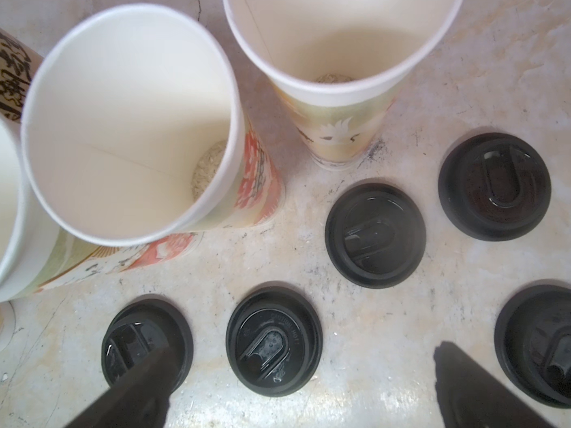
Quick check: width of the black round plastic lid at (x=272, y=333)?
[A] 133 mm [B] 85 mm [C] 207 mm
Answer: [B]
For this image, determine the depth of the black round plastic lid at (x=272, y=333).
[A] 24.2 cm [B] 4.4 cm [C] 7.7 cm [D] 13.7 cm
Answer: [A]
